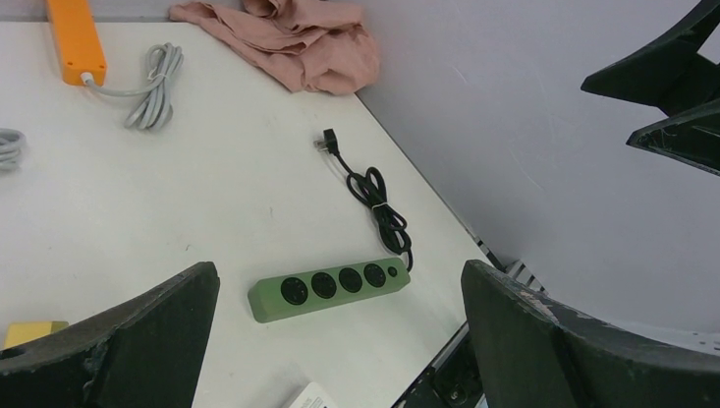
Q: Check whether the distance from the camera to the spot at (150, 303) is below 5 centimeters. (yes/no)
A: No
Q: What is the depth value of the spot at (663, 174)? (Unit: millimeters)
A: About 703 millimeters
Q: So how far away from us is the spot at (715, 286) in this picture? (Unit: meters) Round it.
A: About 0.71 meters
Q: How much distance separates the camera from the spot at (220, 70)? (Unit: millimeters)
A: About 716 millimeters
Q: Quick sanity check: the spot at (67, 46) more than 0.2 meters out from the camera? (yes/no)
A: Yes
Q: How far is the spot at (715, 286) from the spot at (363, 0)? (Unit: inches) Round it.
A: About 33 inches
